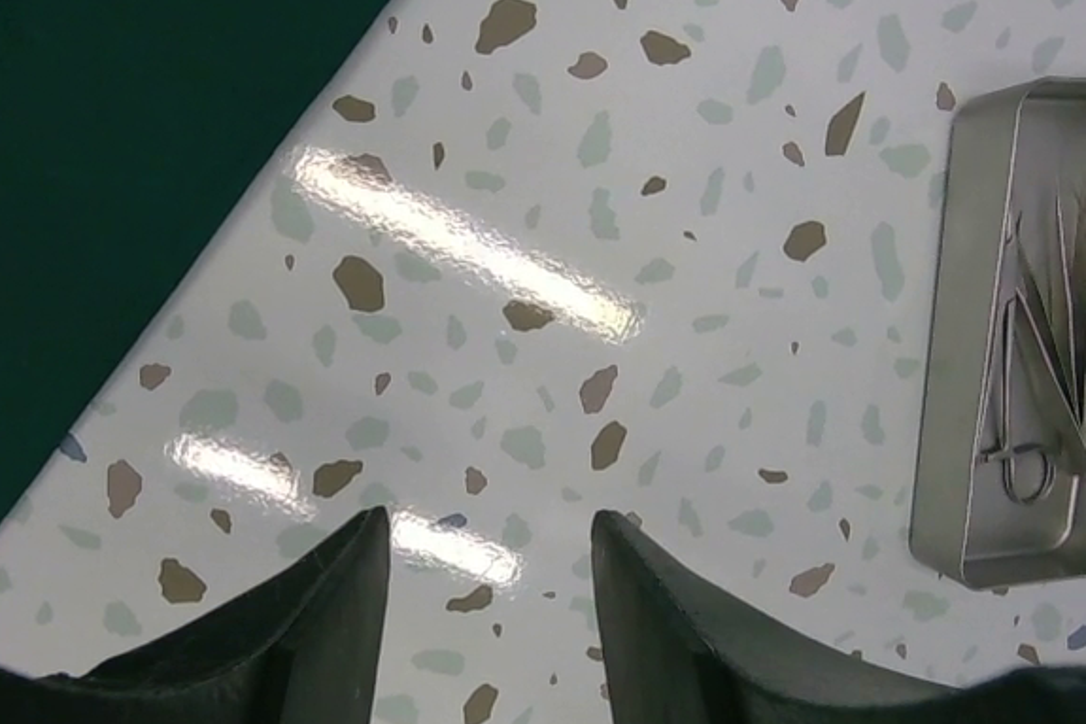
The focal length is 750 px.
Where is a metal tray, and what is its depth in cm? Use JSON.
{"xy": [992, 522], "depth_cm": 33.8}
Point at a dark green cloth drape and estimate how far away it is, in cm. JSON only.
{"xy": [76, 125], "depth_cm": 23.2}
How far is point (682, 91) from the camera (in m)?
0.270
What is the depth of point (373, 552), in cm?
12.8
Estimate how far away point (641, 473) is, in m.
0.299
